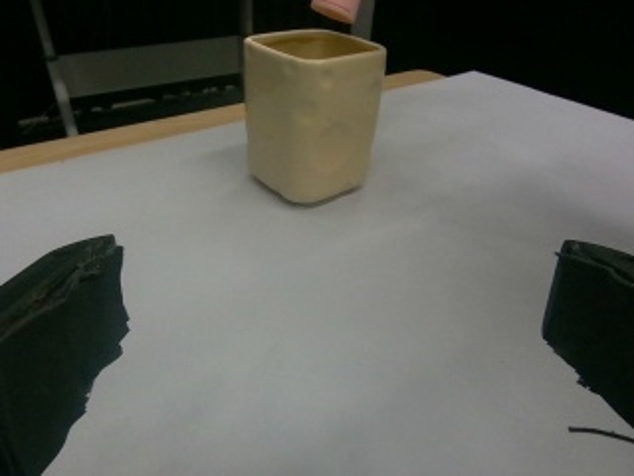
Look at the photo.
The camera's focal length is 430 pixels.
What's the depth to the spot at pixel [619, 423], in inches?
8.2 in

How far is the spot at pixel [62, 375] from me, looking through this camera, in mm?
65 mm

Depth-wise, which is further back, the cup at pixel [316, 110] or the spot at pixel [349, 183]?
the spot at pixel [349, 183]

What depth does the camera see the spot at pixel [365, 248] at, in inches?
11.8 in

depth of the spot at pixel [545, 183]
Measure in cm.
39.5 cm

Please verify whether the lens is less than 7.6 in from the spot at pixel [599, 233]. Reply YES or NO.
NO

